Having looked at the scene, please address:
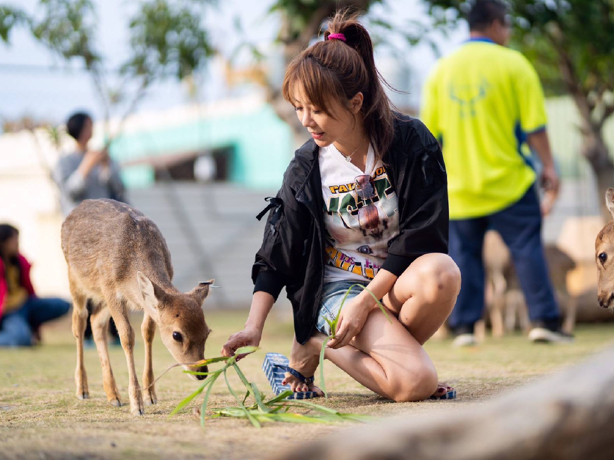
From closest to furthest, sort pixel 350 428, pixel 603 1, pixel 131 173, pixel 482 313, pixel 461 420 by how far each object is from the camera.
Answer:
pixel 461 420, pixel 350 428, pixel 482 313, pixel 603 1, pixel 131 173

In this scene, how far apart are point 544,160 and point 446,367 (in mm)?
2177

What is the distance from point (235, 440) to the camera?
2.59 meters

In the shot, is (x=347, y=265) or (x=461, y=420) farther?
(x=347, y=265)

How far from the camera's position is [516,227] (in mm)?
6109

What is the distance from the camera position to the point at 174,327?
3.52m

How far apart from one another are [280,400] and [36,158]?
483 inches

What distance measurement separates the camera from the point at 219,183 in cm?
1429

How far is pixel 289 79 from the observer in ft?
11.2

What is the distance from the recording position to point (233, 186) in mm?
14295

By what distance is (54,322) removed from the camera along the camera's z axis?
34.6ft

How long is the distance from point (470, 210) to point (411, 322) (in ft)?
9.25

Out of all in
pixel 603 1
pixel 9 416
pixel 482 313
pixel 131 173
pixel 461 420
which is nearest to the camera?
pixel 461 420

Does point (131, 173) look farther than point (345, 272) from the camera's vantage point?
Yes

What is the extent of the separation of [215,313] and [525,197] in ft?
21.8

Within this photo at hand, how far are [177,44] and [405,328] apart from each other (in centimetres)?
677

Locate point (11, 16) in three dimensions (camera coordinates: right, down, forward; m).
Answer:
(-3.35, -2.42, 8.67)

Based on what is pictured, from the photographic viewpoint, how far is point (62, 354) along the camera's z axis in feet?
22.8

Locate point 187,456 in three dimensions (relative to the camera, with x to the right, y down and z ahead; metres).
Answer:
(-0.37, 0.70, 2.36)

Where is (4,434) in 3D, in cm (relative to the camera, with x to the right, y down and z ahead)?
(-109, 74, 276)

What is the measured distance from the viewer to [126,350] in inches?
146

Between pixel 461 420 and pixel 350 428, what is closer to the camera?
pixel 461 420

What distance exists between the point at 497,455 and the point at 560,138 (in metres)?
13.9
